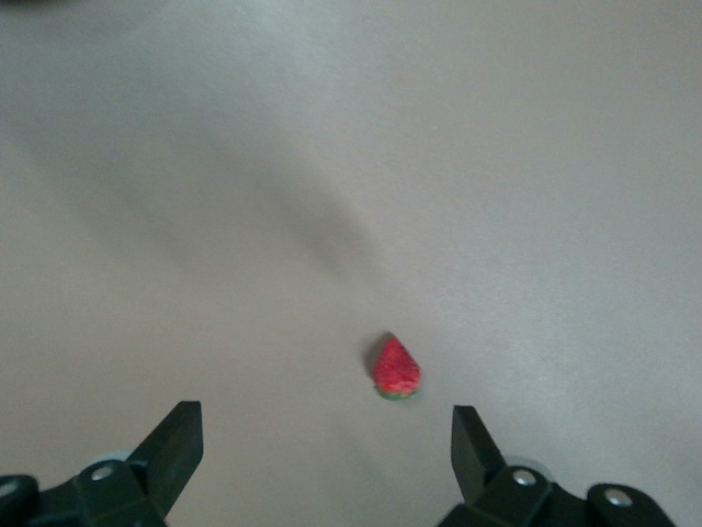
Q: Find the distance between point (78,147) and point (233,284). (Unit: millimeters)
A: I get 133 mm.
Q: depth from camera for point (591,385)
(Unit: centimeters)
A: About 29.0 cm from the camera.
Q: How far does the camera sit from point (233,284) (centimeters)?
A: Point (233,284) sits about 28.4 cm away.
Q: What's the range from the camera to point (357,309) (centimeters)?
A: That's 28.5 cm.
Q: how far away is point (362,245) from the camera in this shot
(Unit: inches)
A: 10.9 in, roughly.
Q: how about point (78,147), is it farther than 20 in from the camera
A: no
